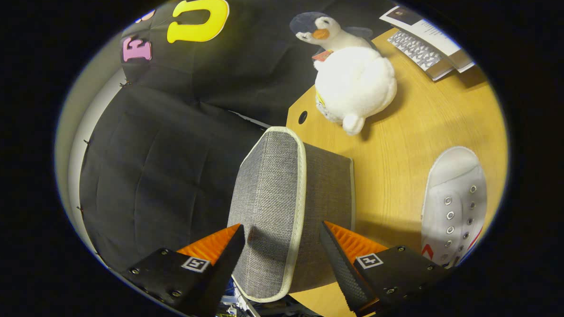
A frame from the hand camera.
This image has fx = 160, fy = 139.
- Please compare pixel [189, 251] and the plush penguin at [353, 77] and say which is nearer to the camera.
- Pixel [189, 251] sits closer.
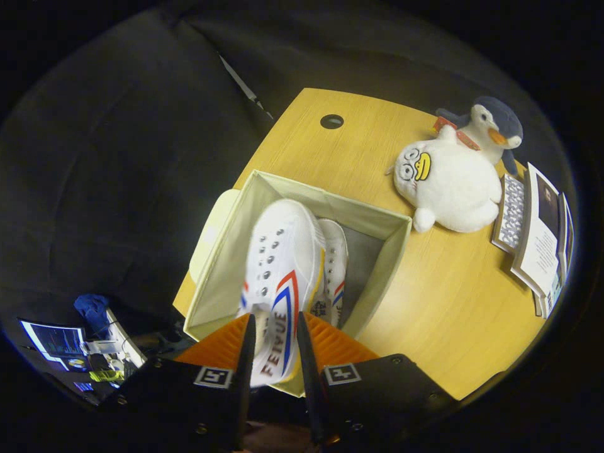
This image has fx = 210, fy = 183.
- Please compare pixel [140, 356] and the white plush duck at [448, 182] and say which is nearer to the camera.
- The white plush duck at [448, 182] sits closer.
